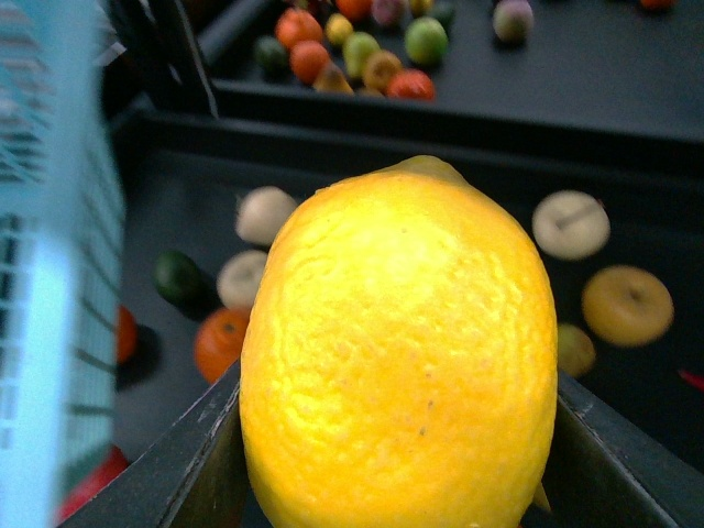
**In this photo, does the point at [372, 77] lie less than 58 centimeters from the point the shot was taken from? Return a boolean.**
False

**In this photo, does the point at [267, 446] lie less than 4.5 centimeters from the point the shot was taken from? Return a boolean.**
False

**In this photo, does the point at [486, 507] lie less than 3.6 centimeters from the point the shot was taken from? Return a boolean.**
False

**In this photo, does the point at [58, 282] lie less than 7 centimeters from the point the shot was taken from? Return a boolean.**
False

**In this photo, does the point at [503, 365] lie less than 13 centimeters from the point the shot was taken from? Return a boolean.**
True

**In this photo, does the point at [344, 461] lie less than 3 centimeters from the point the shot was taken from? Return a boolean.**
False

